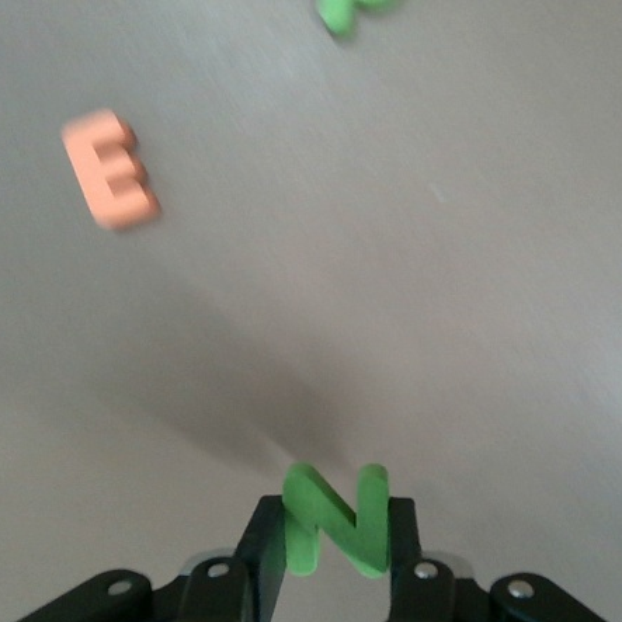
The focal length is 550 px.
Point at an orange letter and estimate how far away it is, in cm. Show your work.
Position in the image: (98, 141)
Edge pixels: (89, 116), (131, 223)
Apparent size = √((131 - 89)² + (223 - 116)²) = 115 px
Actual size ≈ 3.6 cm
Depth = focal length × actual size / apparent size = 550 × 3.6 / 115 = 17.2 cm
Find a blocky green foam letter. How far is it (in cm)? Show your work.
Position in the image: (313, 506)
Edge pixels: (285, 520), (388, 520)
Apparent size = 388 - 285 = 103 px
Actual size ≈ 2.9 cm
Depth = focal length × actual size / apparent size = 550 × 2.9 / 103 = 15.5 cm
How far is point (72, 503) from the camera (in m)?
0.209
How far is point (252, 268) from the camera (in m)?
0.190
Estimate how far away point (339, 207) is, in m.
0.185
